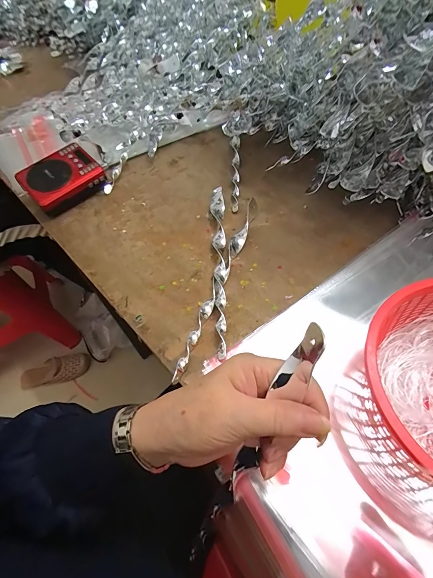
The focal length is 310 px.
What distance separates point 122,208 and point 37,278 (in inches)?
41.60

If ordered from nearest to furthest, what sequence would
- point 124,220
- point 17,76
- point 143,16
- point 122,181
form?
1. point 124,220
2. point 122,181
3. point 143,16
4. point 17,76

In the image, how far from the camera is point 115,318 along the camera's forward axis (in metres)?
1.059

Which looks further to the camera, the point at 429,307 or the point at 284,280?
the point at 284,280

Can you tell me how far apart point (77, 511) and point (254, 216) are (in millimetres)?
406

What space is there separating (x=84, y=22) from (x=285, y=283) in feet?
3.201

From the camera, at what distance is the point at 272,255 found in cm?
43.0

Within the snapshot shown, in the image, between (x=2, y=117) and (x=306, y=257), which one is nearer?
(x=306, y=257)

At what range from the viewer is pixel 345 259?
16.08 inches

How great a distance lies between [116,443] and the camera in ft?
0.715

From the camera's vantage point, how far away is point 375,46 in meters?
0.327

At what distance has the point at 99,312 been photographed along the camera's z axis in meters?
1.123

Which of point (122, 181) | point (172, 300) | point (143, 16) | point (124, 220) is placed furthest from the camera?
point (143, 16)

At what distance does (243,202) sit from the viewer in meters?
0.499

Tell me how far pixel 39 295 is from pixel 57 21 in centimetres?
101.1

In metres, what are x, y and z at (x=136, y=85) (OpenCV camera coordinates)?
(-0.152, -0.389, 0.592)

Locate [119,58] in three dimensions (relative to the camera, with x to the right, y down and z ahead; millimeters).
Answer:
(-212, -505, 681)

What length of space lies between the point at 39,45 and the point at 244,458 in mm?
1410

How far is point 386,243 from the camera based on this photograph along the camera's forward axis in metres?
0.410

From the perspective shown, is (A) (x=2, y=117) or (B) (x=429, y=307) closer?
(B) (x=429, y=307)

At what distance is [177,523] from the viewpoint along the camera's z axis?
32.8 cm

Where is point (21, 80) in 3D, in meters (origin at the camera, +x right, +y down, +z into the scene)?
(-0.562, -0.602, 0.893)

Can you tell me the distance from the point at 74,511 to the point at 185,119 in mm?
612
